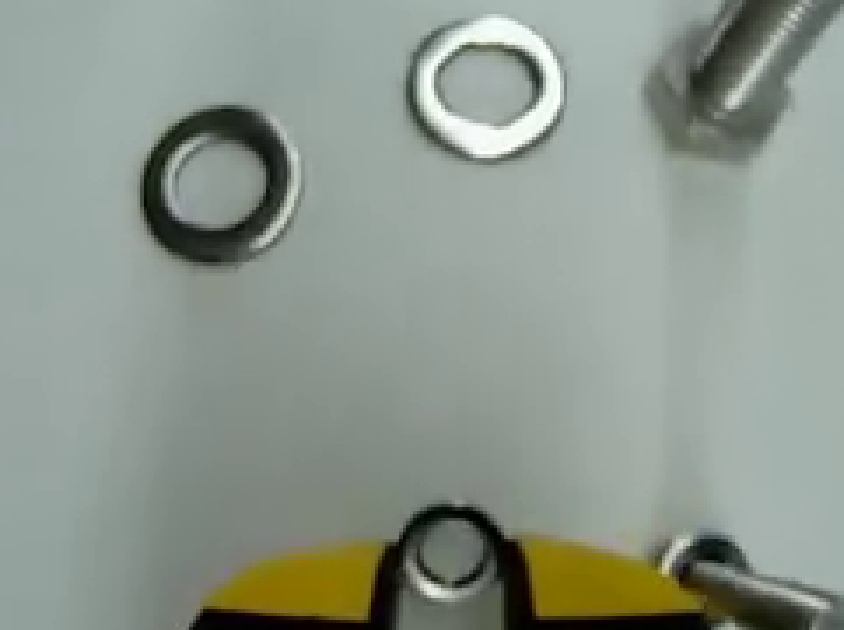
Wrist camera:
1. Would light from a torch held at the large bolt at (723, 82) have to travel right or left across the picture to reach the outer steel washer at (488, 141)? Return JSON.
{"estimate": "left"}
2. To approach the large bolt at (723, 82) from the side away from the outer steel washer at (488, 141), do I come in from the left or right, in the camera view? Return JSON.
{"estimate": "right"}
